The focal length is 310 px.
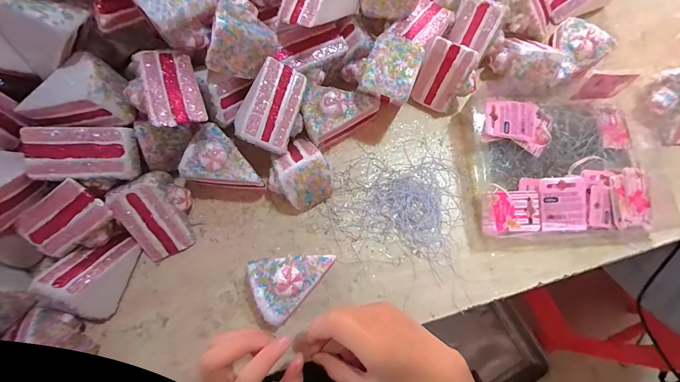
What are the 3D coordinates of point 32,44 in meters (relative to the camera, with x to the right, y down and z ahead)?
(-0.273, -0.130, 0.276)

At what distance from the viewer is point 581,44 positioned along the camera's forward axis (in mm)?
355

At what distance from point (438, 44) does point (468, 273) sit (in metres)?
0.251

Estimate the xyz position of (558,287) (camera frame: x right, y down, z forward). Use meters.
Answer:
(0.655, 0.288, 0.931)

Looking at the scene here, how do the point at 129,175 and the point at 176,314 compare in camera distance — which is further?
the point at 176,314

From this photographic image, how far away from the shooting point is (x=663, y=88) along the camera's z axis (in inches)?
14.53

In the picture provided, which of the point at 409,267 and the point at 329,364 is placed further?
the point at 409,267

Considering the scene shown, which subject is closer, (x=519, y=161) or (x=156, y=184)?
(x=156, y=184)

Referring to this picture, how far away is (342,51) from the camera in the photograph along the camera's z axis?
1.160 ft

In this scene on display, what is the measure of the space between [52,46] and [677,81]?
653 mm

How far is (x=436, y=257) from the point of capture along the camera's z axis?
1.163 ft

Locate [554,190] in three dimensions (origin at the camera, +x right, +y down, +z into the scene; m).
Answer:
(0.239, 0.000, 0.347)

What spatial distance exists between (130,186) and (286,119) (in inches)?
6.64

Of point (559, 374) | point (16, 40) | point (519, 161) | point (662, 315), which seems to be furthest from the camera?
point (559, 374)

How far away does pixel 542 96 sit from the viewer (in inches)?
15.27

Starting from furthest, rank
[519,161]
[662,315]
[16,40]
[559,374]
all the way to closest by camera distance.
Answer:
[559,374]
[662,315]
[519,161]
[16,40]

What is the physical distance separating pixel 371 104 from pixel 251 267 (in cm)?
21.4

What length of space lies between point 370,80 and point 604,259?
0.333 meters

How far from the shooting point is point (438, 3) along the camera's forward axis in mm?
374

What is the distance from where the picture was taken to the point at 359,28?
351 mm

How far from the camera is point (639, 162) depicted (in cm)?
37.0

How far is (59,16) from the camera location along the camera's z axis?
0.892ft

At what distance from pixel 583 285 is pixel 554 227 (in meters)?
0.756
